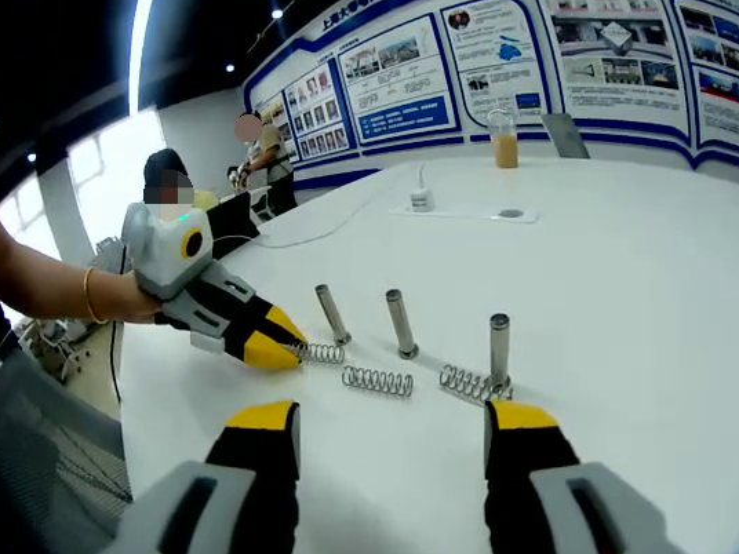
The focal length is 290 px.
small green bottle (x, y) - Not in frame
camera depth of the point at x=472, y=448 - 0.14 m
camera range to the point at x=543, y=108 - 1.48 m
